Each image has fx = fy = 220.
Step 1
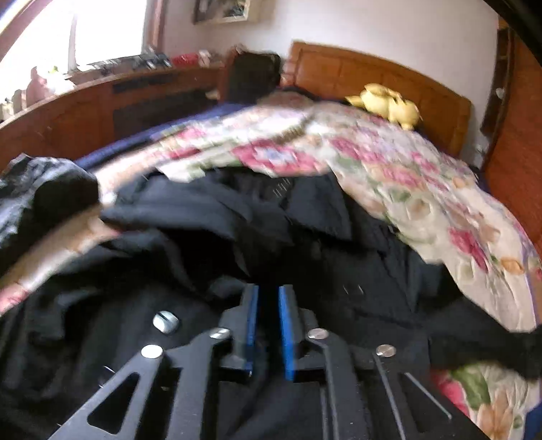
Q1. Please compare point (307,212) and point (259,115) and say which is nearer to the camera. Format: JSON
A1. {"value": "point (307,212)"}

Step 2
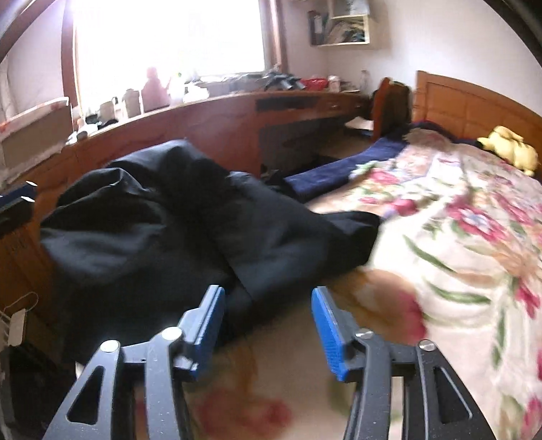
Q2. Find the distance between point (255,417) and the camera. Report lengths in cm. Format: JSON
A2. {"value_cm": 10.0}

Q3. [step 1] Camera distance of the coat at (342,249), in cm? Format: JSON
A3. {"value_cm": 25.3}

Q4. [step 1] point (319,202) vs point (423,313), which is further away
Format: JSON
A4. {"value": "point (319,202)"}

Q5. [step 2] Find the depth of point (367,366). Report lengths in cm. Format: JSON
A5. {"value_cm": 5.1}

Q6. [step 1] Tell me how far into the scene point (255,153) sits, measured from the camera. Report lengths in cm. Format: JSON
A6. {"value_cm": 49.0}

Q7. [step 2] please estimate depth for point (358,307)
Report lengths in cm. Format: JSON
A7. {"value_cm": 17.4}

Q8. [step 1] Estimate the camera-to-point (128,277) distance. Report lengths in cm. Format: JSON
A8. {"value_cm": 18.2}

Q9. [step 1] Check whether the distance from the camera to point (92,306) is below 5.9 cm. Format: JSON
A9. {"value": false}

